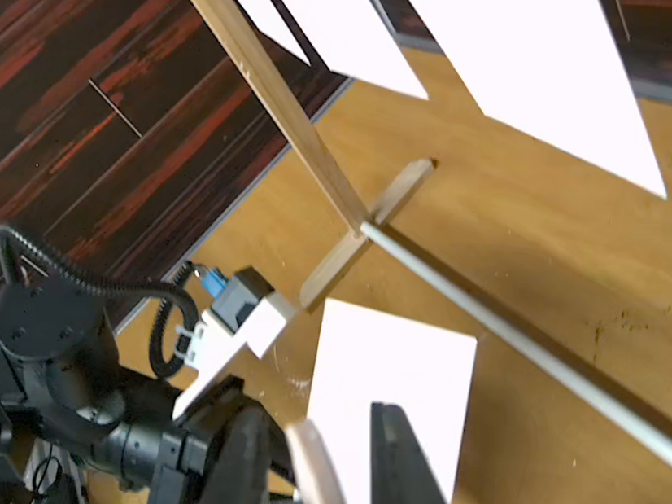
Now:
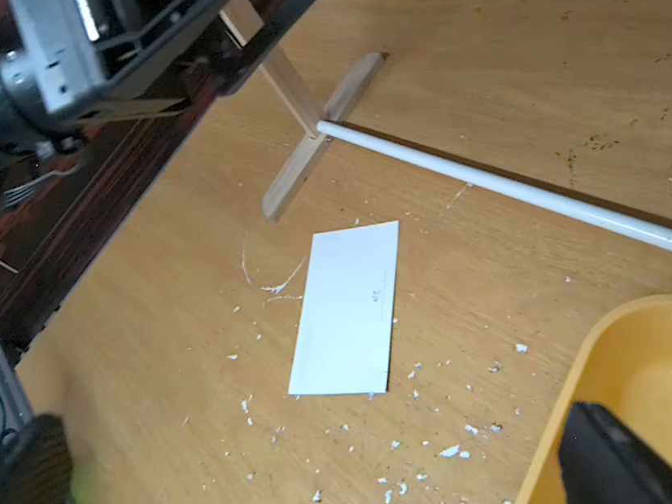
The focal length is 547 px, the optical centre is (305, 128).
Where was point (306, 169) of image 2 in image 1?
[344, 267]
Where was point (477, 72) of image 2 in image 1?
[522, 208]
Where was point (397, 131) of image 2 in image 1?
[435, 250]
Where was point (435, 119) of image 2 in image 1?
[474, 248]
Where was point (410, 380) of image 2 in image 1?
out of view
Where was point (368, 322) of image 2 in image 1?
hidden
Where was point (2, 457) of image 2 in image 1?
on the gripper
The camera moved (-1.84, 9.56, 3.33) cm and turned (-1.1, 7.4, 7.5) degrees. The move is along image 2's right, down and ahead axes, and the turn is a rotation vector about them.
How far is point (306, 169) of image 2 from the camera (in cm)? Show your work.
In image 1: (344, 267)
Lens distortion: small, but non-square pixels can throw off triangulation
Depth by eye ≈ 61.7 cm
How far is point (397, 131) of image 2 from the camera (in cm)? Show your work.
In image 1: (435, 250)
Lens distortion: small, but non-square pixels can throw off triangulation
Depth by eye ≈ 57.8 cm
